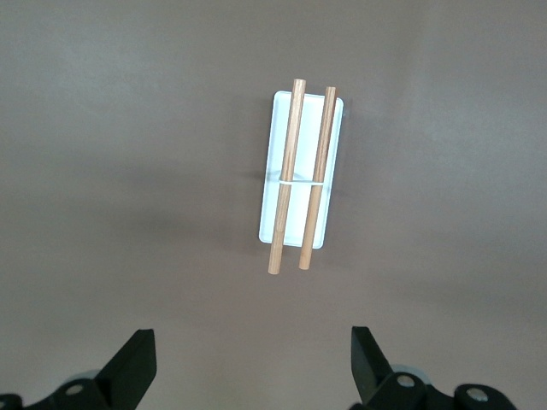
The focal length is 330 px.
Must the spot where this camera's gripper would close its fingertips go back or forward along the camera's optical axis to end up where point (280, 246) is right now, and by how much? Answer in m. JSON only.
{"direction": "forward", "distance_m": 0.256}

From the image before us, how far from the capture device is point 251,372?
0.60 m

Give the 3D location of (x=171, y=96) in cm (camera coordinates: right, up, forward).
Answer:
(-16.3, 17.5, 51.3)

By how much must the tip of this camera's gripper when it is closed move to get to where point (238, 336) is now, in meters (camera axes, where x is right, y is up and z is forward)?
(-0.057, -0.164, 0.423)

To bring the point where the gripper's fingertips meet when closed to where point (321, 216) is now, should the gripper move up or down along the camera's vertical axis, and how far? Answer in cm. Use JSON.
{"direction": "up", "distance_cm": 5.0}

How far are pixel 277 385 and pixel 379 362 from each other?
1.832 feet

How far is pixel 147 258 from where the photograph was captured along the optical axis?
22.28 inches

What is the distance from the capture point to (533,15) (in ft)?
1.54

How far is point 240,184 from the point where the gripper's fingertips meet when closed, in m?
0.39

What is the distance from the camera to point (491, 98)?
1.621 ft

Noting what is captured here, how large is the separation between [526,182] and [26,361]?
3.036ft

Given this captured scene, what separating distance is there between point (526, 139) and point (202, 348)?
635 millimetres

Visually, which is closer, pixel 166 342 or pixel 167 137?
pixel 167 137

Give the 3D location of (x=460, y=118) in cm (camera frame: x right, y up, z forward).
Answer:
(28.1, 13.8, 50.1)

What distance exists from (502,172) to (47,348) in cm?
84.4

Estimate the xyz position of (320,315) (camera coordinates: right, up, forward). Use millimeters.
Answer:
(76, -185, 573)

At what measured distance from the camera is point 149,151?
53.1 centimetres

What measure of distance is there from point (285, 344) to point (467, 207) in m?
0.38

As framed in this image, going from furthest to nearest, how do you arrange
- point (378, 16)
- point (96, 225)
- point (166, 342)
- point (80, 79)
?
point (166, 342), point (96, 225), point (80, 79), point (378, 16)

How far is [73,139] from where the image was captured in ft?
1.75

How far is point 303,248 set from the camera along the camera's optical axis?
17.62 inches

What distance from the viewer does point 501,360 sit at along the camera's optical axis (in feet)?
1.88

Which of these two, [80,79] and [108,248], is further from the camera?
[108,248]

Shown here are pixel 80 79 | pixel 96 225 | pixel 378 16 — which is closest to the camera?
pixel 378 16

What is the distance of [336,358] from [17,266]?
586 millimetres

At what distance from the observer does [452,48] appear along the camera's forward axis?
0.48 metres

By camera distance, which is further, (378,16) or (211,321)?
(211,321)
